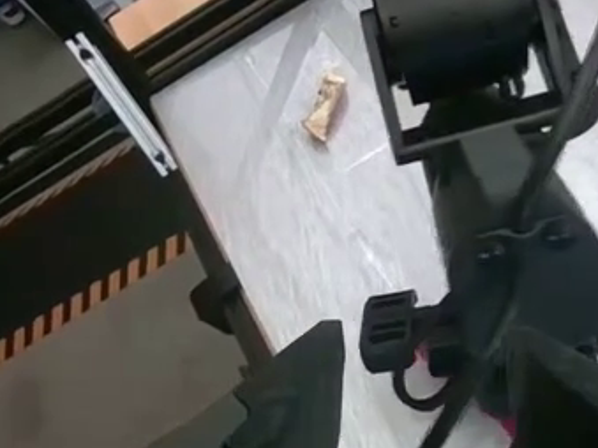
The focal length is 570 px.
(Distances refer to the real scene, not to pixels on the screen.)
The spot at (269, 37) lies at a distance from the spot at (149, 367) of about 1131mm.
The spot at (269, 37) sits 649mm from the camera.
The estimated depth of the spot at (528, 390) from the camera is 90mm.
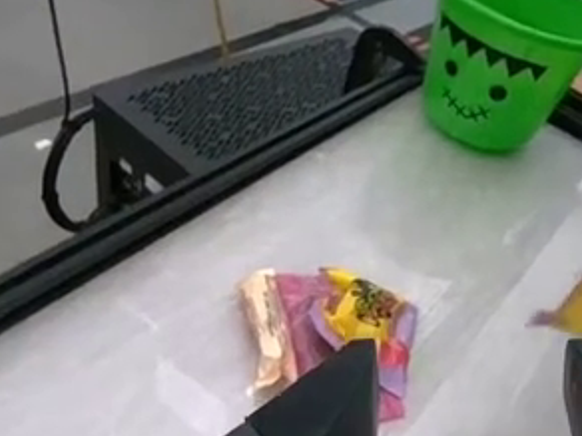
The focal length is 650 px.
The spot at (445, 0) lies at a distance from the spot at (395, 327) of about 296mm.
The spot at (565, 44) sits 487mm from the camera.
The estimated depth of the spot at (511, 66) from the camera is 514mm.
